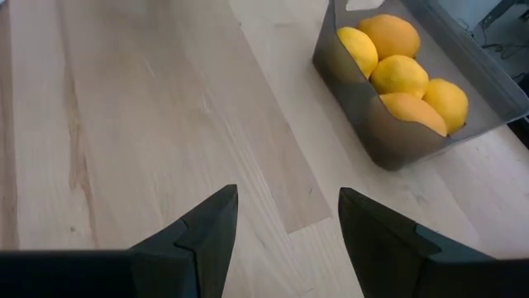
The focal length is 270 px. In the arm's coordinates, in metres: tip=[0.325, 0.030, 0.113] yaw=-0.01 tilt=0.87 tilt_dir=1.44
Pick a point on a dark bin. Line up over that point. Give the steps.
Dark bin: pixel (399, 141)
Spot straight below the gripper: (257, 247)
Offset right in the image: about 0.124 m
Offset up in the image: about 0.088 m
Image right, in the arm's axes = (cos(yaw), sin(yaw)) = (cos(-0.01), sin(-0.01)) = (1.000, -0.010)
Image up, in the arm's axes = (-sin(yaw), cos(yaw)) = (0.010, 1.000)
Move = offset right * image right + offset up * image up = 0.124 * (1.000, -0.010) + 0.088 * (0.010, 1.000) = (0.125, 0.087) m
New position = tip + move = (0.325, 0.030) + (0.125, 0.087) = (0.450, 0.117) m
Length of the move = sqrt(0.125^2 + 0.087^2) = 0.152 m
Lined up to begin with (within 0.02 m)? 0.152 >= 0.02, so no
